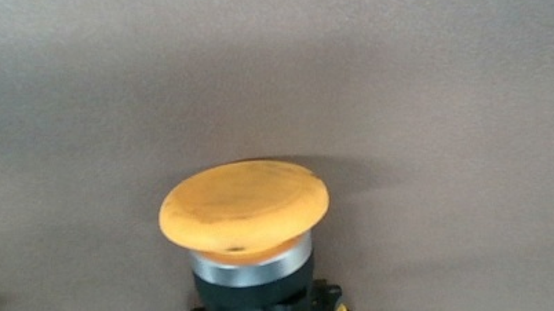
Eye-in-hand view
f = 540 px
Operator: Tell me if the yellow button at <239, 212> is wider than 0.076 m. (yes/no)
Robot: No.
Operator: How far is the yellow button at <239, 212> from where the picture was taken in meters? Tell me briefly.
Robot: Looks like 0.117 m.
